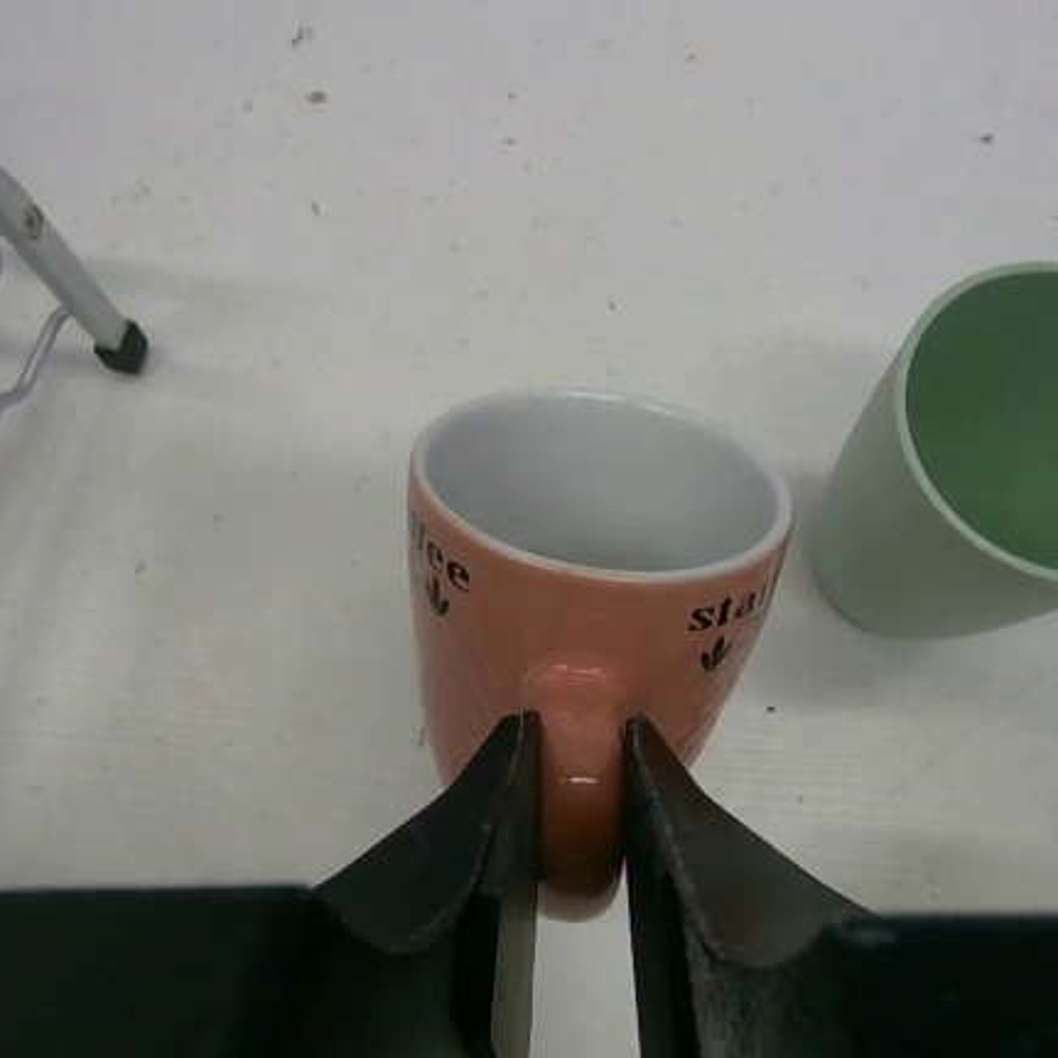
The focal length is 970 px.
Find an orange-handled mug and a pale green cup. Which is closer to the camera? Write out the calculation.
Orange-handled mug: pixel (597, 533), depth ≈ 19.6 cm
Pale green cup: pixel (1039, 452), depth ≈ 26.3 cm
Compare the depths: 19.6 < 26.3
Closer to the camera: orange-handled mug
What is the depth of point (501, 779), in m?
0.12
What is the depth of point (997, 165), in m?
0.36
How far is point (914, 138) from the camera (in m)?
0.36
